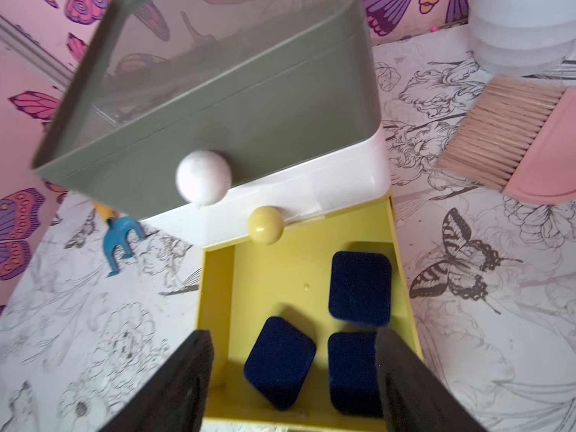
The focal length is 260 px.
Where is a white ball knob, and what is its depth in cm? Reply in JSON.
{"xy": [203, 176], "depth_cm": 13.4}
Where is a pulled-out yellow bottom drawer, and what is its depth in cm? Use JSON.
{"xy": [273, 279], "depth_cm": 29.7}
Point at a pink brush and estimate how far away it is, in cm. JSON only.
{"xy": [551, 145], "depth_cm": 23.4}
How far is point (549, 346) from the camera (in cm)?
18.9
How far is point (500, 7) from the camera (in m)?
0.225
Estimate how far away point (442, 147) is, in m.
0.280
